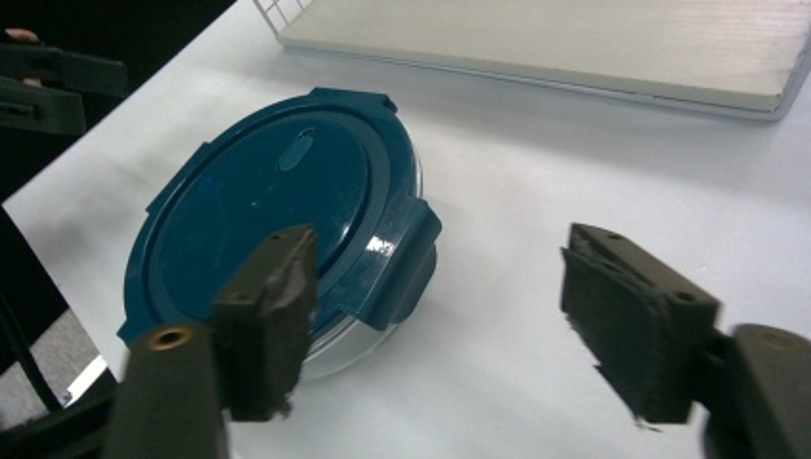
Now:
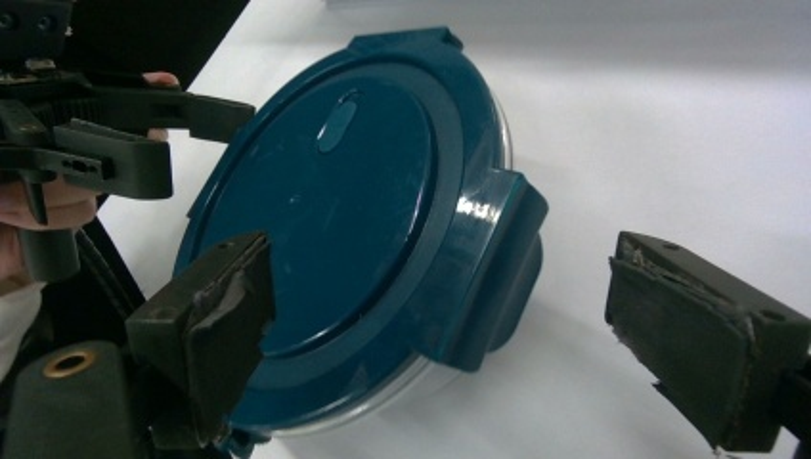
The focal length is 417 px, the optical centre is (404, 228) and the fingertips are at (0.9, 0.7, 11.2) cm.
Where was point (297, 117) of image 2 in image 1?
[263, 141]
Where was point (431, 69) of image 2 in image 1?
[372, 123]
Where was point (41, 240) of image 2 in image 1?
out of view
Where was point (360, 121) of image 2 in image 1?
[315, 152]
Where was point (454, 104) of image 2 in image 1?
[386, 150]
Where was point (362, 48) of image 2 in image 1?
[321, 97]
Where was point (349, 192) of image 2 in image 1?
[300, 201]
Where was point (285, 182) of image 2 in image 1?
[248, 190]
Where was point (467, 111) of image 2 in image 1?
[395, 157]
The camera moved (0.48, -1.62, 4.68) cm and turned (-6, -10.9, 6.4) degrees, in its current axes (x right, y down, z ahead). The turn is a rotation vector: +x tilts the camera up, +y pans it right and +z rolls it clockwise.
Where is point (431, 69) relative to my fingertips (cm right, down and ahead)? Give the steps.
Same point in image 1: (372, 123)
Lens distortion: small
Corrected for the turn = (372, 123) rotated by (6, 10.9, -6.4) degrees = (437, 75)
Shift in x = 437 - 431 = 6 px, too small to triangulate
Depth: about 13.4 cm
Right of the camera = (x - centre x) * depth / focal length = (431 - 404) * 13.4 / 417 = 0.9 cm
Down from the camera = (y - centre y) * depth / focal length = (69 - 228) * 13.4 / 417 = -5.1 cm
Offset = (right, down, depth) - fingertips = (0.9, -5.1, 13.4) - (0.9, 0.7, 11.2) = (0.0, -5.8, 2.2) cm
Would the fingertips close on that exact spot? no
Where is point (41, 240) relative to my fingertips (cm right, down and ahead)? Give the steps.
Same point in image 1: out of view, so can't triangulate
Depth: about 21.7 cm
Right of the camera: about -19.1 cm
Down from the camera: about 0.6 cm
Offset = (right, down, depth) - fingertips = (-19.1, 0.6, 21.7) - (0.9, 0.7, 11.2) = (-20.0, -0.1, 10.5) cm
Would the fingertips close on that exact spot? no
